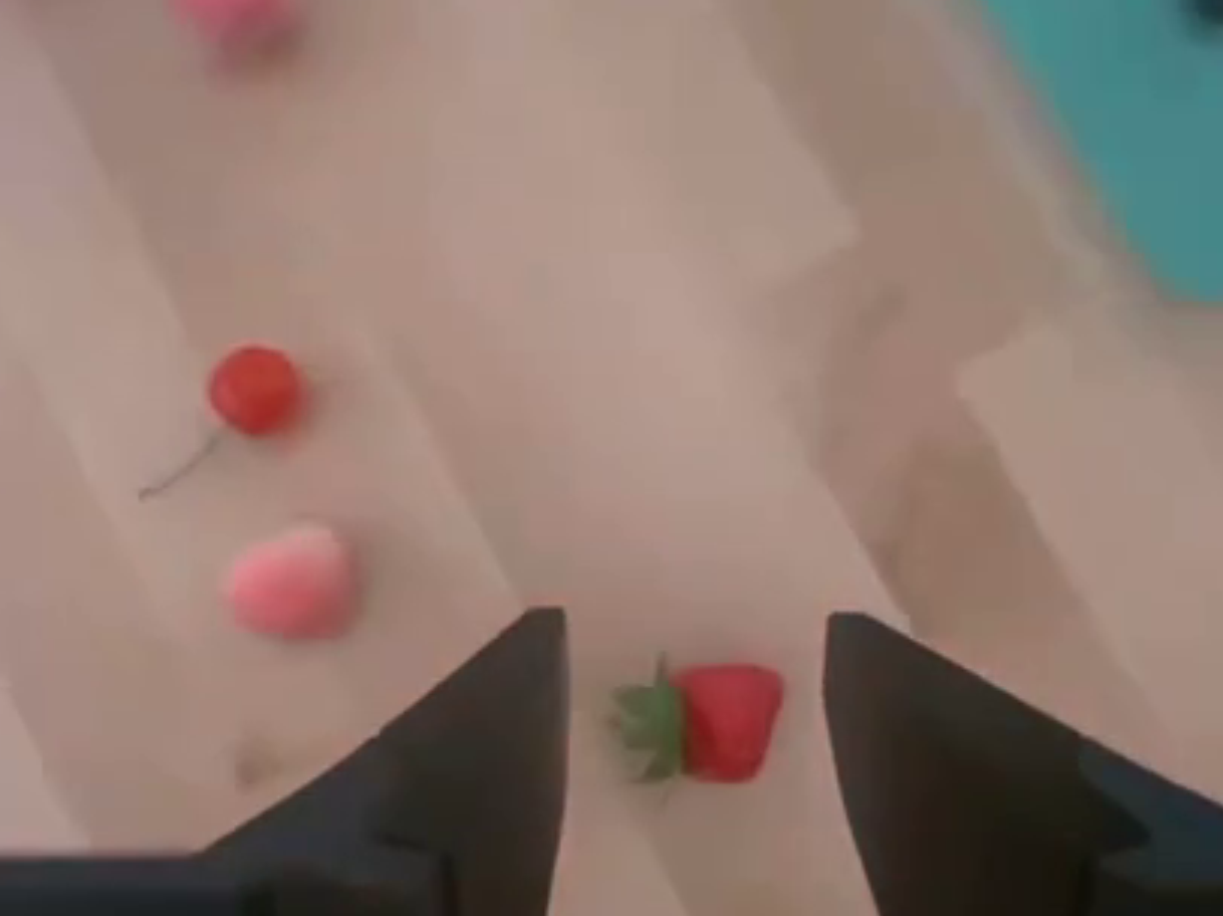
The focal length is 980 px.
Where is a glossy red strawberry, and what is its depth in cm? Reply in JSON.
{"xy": [730, 691], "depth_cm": 25.7}
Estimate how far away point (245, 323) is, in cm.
28.9
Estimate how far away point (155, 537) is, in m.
0.283
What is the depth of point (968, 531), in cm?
28.3
